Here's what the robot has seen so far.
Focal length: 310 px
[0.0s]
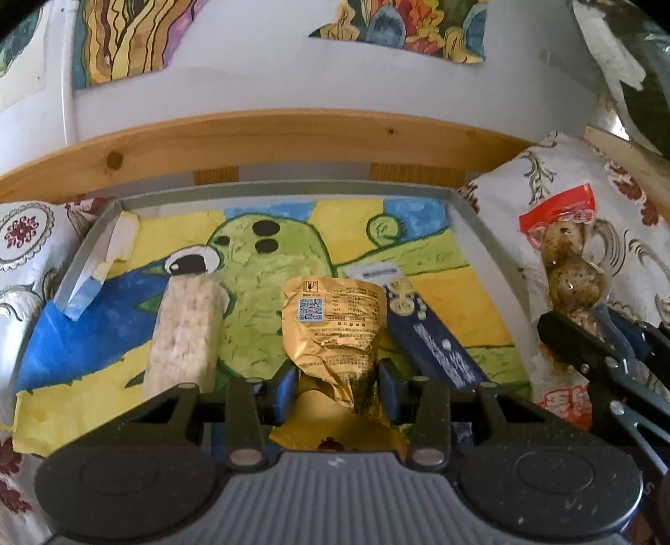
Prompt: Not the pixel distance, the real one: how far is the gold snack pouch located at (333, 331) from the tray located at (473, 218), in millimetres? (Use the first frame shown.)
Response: It's about 189 mm.

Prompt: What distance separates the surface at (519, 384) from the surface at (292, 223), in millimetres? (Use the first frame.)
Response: Straight line: 225 mm.

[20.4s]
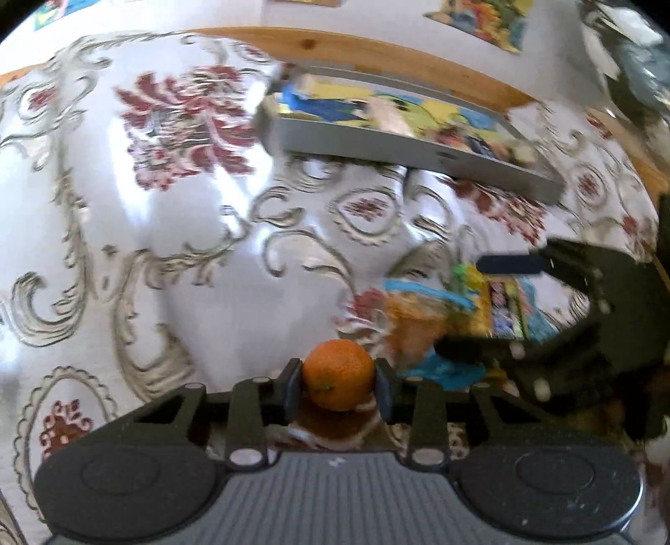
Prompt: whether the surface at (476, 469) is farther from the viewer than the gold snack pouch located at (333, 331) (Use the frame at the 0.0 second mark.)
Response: nope

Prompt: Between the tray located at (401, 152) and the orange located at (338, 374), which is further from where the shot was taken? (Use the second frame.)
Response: The tray, it's more distant.

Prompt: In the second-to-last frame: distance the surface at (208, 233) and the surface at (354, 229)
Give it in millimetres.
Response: 131 mm or so.

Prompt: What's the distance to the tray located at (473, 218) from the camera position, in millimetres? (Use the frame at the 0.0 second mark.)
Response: I'd say 261 mm.

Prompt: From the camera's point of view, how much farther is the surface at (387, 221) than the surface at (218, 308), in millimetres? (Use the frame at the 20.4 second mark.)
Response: The gap is 59 mm.

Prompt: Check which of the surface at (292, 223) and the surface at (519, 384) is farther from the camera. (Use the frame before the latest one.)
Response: The surface at (292, 223), by depth.

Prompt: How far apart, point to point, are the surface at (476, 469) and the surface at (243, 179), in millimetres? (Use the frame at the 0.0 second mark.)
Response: ~296 mm

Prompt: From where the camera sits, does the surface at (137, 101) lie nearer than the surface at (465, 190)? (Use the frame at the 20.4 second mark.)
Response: yep

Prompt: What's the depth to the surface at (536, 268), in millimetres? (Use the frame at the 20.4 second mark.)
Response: About 193 mm.

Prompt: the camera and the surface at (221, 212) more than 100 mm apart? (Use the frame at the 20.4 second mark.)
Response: yep

